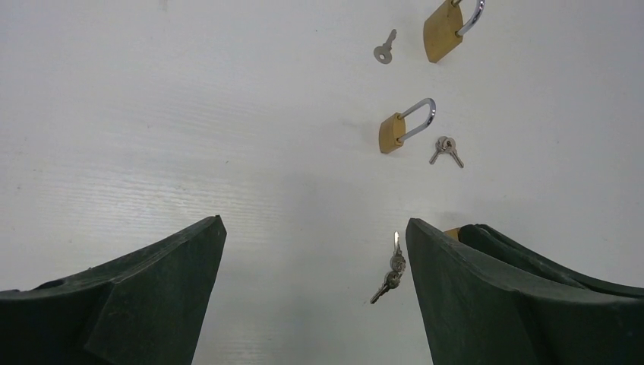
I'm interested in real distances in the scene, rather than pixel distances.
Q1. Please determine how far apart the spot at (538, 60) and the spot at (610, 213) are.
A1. ~0.205 m

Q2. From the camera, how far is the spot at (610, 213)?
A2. ~0.394 m

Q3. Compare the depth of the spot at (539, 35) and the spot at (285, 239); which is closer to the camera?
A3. the spot at (285, 239)

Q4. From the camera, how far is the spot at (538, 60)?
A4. ~0.399 m

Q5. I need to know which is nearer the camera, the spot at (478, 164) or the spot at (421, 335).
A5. the spot at (421, 335)

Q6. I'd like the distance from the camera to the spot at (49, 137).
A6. ~0.218 m

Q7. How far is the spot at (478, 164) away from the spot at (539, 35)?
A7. ~0.213 m

